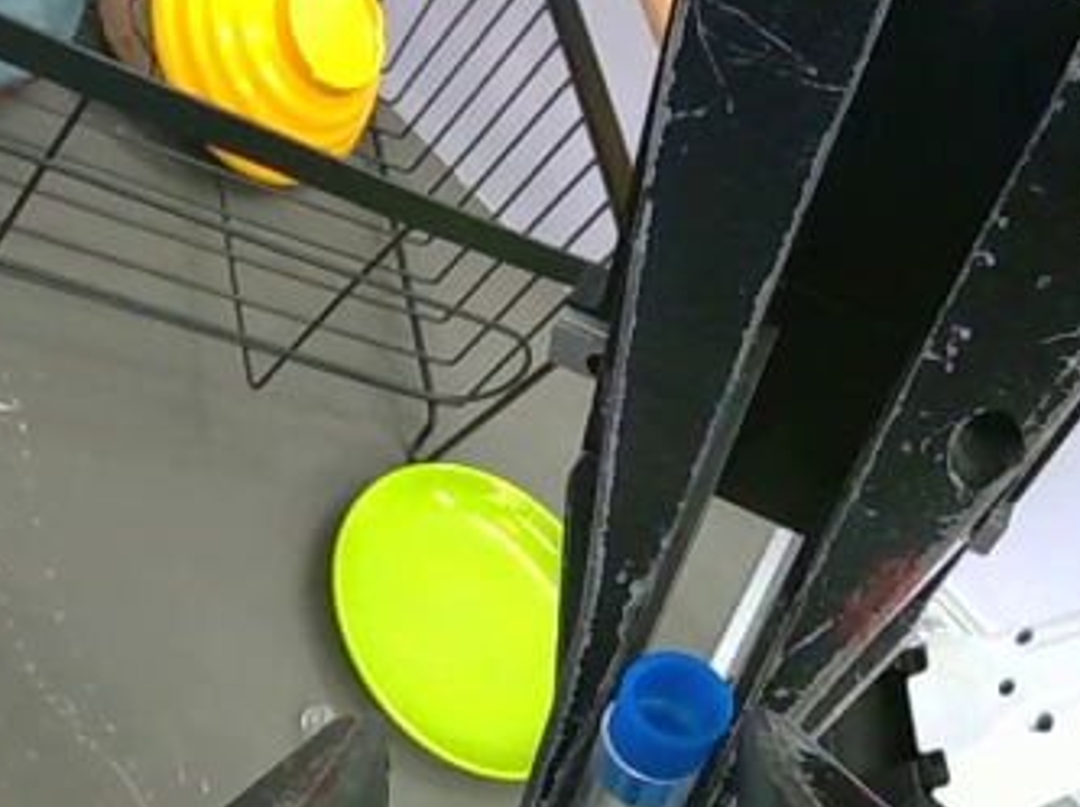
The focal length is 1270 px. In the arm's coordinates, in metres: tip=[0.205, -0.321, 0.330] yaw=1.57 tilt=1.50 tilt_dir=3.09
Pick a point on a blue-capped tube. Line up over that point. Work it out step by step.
Blue-capped tube: pixel (672, 711)
Going straight down, the gripper lands at: (556, 745)
Gap right in the image ≈ 0.009 m
Gap up in the image ≈ 0.002 m
Image right, in the arm's axes = (cos(yaw), sin(yaw)) = (cos(1.57), sin(1.57)) = (0.001, 1.000)
Image up, in the arm's axes = (-sin(yaw), cos(yaw)) = (-1.000, 0.001)
Move = gap right × image right + gap up × image up = 0.009 × (0.001, 1.000) + 0.002 × (-1.000, 0.001) = (-0.002, 0.009) m
Goal = tip + move = (0.205, -0.321) + (-0.002, 0.009) = (0.203, -0.312) m
Length of the move = √((-0.002)² + 0.009²) = 0.009 m
Lined up before the move (within 0.02 m)? 0.009 < 0.02, so yes
